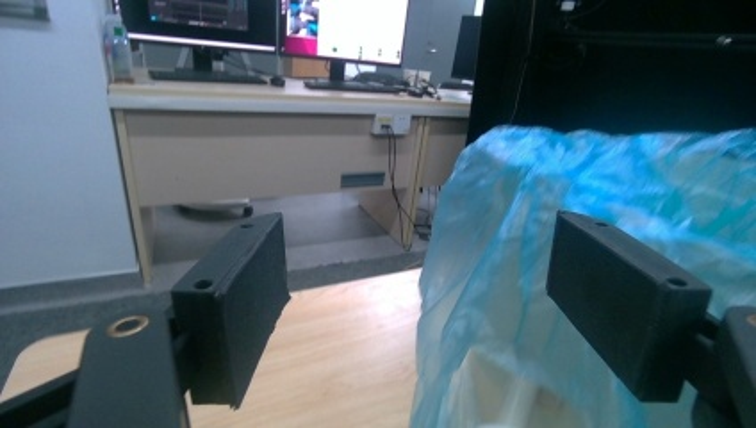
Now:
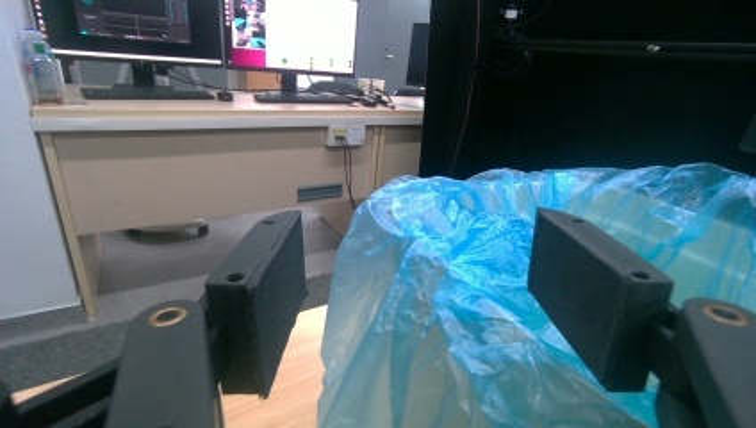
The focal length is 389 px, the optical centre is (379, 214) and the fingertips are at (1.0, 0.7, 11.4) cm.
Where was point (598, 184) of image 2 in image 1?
[685, 146]
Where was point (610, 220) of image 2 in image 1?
[692, 183]
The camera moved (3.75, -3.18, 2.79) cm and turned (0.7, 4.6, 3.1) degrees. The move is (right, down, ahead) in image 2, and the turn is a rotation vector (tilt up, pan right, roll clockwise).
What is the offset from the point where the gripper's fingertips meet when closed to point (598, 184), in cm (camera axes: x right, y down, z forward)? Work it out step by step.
Match in image 1: (685, 146)
Lens distortion: small
Corrected for the turn = (685, 146) rotated by (-0.7, -4.6, -3.1) degrees = (633, 140)
Parallax in y = 140 - 184 = -44 px
Pixels from centre = 140 - 214 = -74 px
Depth = (focal length * move down - pixels from centre * move ahead) / parallax = (389 * (-3.18) - (-74) * 2.79) / (-44) = (-1237.02 - (-206.46)) / (-44) = -1030.56 / (-44) = 23.4 cm
Right of the camera = (x - centre x) * depth / focal length = (598 - 379) * 23.4 / 389 = 13.2 cm
Down from the camera = (y - centre y) * depth / focal length = (184 - 214) * 23.4 / 389 = -1.8 cm
Offset = (right, down, depth) - fingertips = (13.2, -1.8, 23.4) - (1.0, 0.7, 11.4) = (12.2, -2.5, 12.0) cm
Would the fingertips close on that exact spot? no
